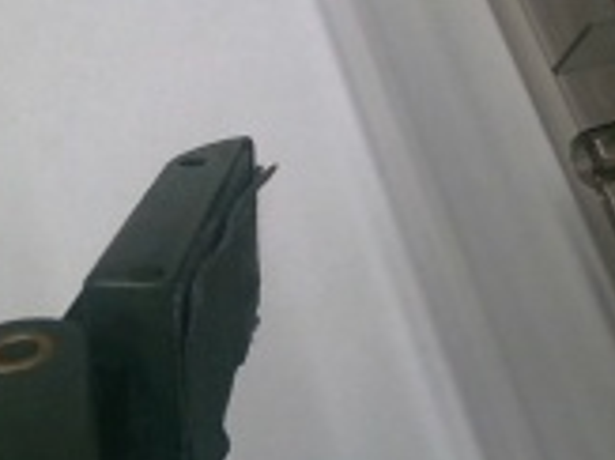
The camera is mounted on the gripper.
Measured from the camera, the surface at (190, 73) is 8 inches away.
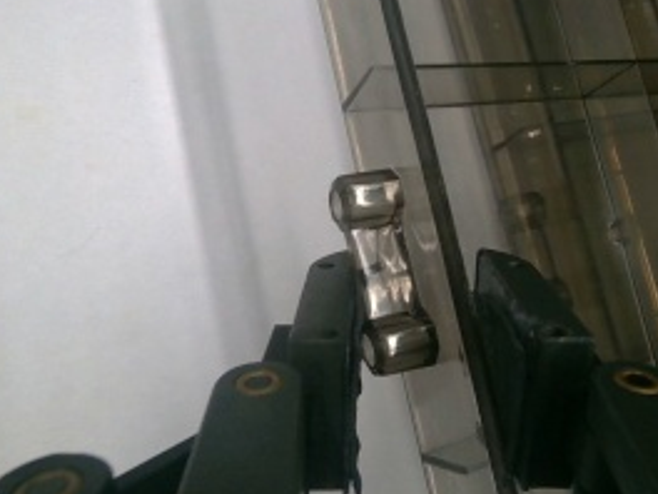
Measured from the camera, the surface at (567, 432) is 3 inches away.
